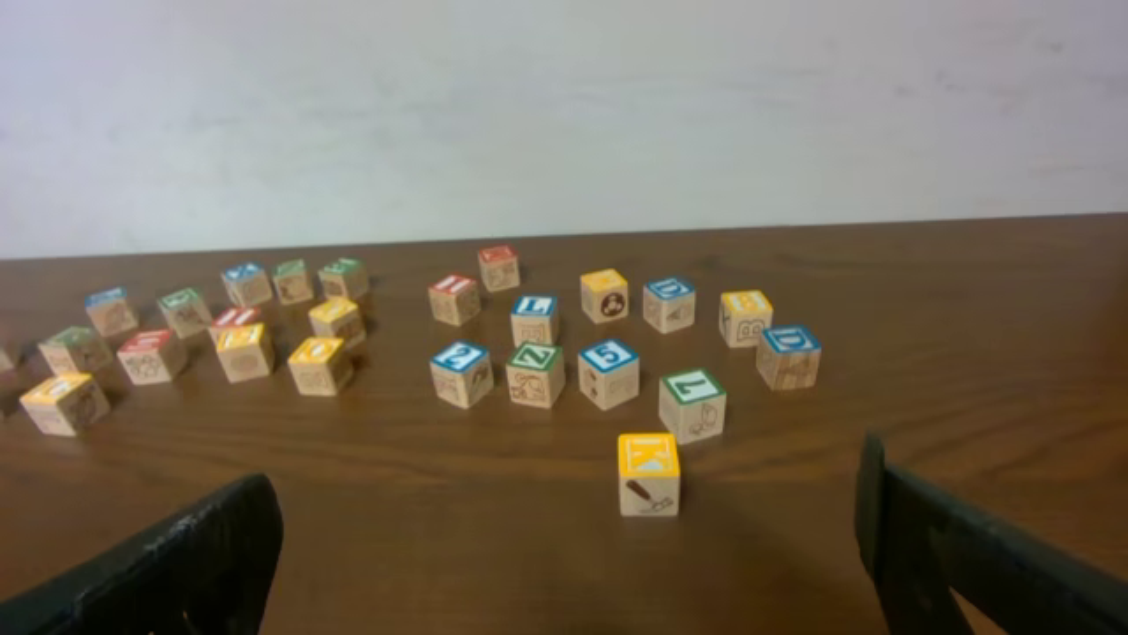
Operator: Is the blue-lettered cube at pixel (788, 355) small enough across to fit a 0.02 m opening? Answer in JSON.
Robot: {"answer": false}
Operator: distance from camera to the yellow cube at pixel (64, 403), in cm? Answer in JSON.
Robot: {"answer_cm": 37.8}
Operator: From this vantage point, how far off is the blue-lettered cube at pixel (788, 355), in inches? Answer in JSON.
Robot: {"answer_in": 14.3}
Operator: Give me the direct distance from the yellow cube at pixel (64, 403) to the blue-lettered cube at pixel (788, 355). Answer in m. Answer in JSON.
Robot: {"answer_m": 0.478}
